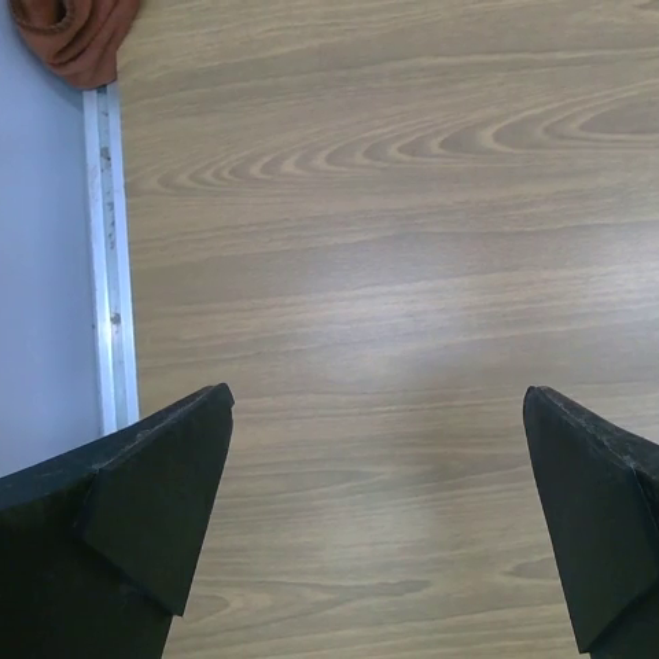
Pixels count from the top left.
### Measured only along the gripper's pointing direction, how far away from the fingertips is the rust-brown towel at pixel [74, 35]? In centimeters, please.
Around 29.5 centimeters.

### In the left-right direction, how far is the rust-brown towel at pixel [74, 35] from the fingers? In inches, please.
Left: 8.1 inches.

